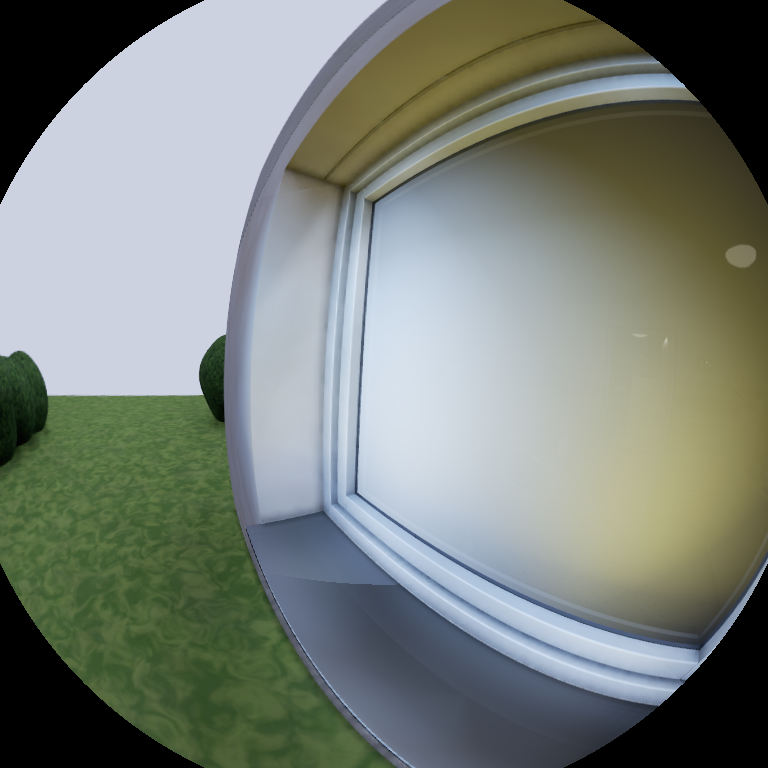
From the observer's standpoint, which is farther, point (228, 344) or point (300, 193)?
point (228, 344)

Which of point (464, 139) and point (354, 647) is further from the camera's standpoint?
point (464, 139)

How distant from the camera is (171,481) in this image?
6.734ft

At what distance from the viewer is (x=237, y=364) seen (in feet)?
2.881

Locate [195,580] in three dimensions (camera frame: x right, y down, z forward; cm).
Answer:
(-121.7, 126.9, 97.2)

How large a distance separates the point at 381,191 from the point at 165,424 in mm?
5801

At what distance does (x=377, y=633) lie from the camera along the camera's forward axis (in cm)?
30.6

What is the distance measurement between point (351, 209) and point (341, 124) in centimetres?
27.7

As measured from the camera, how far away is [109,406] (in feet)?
13.636

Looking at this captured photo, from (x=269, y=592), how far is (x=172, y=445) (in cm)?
352.6

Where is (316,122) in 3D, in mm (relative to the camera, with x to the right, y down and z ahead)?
(-162, -626, 365)

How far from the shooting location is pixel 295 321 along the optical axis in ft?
2.093

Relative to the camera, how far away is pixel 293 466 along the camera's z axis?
67.0cm

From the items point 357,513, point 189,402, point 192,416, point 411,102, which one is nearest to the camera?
point 411,102

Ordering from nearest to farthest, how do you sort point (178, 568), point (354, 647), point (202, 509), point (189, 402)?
1. point (354, 647)
2. point (178, 568)
3. point (202, 509)
4. point (189, 402)

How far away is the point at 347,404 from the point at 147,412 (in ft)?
23.003

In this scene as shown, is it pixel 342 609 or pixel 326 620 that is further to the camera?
pixel 342 609

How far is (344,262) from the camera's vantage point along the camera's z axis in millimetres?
651

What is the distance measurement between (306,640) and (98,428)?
19.654ft

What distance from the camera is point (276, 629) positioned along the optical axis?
827 mm

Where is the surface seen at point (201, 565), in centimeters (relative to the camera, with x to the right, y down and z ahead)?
(-126.2, 125.5, 112.4)

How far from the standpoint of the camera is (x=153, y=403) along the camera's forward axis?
5432 millimetres

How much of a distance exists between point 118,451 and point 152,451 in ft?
2.079
